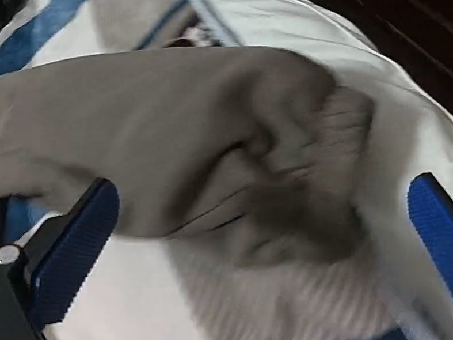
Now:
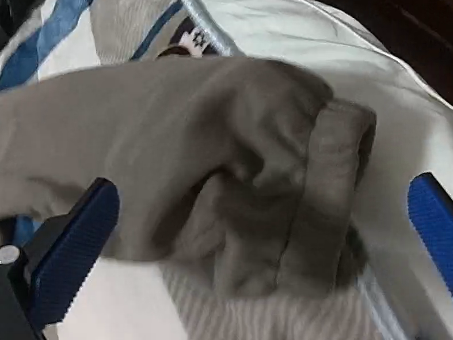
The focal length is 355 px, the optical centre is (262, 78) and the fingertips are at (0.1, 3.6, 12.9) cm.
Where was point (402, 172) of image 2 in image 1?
[397, 162]
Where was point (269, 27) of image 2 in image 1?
[273, 26]
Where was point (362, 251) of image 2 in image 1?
[362, 225]
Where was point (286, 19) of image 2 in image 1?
[289, 20]
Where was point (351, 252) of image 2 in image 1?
[352, 228]
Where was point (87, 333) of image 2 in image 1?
[86, 320]
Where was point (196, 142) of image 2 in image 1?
[213, 122]
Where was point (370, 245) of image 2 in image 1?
[369, 223]
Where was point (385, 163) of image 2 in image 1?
[382, 154]
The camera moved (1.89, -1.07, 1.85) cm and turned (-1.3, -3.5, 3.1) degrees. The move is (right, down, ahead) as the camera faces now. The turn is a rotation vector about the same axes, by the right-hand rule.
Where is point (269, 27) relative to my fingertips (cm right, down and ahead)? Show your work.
Same point in image 1: (273, 26)
Lens distortion: small
Corrected for the turn = (273, 26) rotated by (1.3, 3.5, -3.1) degrees = (292, 16)
Parallax in x = 292 - 269 = 23 px
Pixels from centre = 292 - 262 = 30 px
Depth = (focal length * move right - pixels from centre * move ahead) / parallax = (355 * 1.89 - 30 * 1.85) / 23 = (670.95 - 55.5) / 23 = 615.45 / 23 = 26.8 cm
Right of the camera = (x - centre x) * depth / focal length = (269 - 262) * 26.8 / 355 = 0.5 cm
Down from the camera = (y - centre y) * depth / focal length = (27 - 78) * 26.8 / 355 = -3.9 cm
From the fingertips = (right, down, depth) - fingertips = (0.5, -3.9, 26.8) - (0.1, 3.6, 12.9) = (0.4, -7.5, 13.9) cm
Would closing now pinch that exact spot? no
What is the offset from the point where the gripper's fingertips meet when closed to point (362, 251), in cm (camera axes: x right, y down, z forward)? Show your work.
Same point in image 1: (362, 225)
Lens distortion: too large to triangulate
Depth ≈ 15.3 cm
Right of the camera ≈ 4.8 cm
Down from the camera ≈ 8.4 cm
From the fingertips = (right, down, depth) - fingertips = (4.8, 8.4, 15.3) - (0.1, 3.6, 12.9) = (4.7, 4.8, 2.4) cm
Would closing now pinch that exact spot? no
